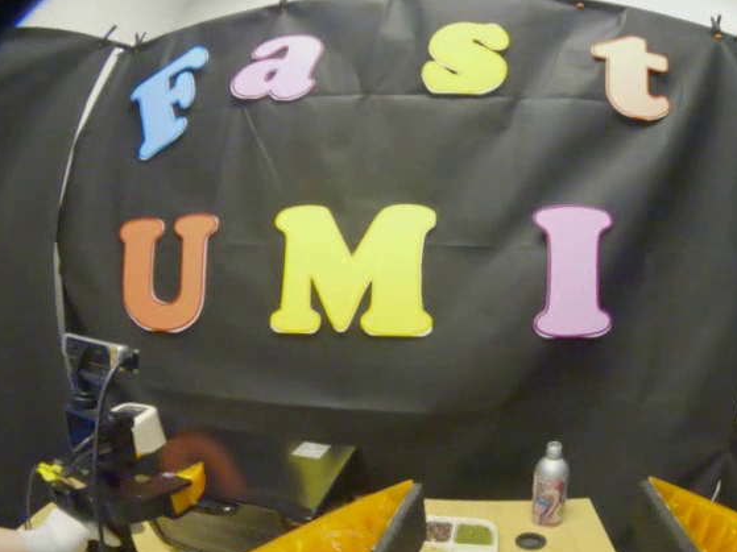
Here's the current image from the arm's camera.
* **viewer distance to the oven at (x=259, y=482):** 527 mm.
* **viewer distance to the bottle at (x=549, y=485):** 566 mm.
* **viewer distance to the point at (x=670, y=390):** 650 mm.
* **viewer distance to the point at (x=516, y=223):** 785 mm.
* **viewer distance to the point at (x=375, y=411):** 801 mm.
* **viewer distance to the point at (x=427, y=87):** 899 mm.
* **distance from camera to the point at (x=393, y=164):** 882 mm.
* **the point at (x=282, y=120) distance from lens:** 938 mm.
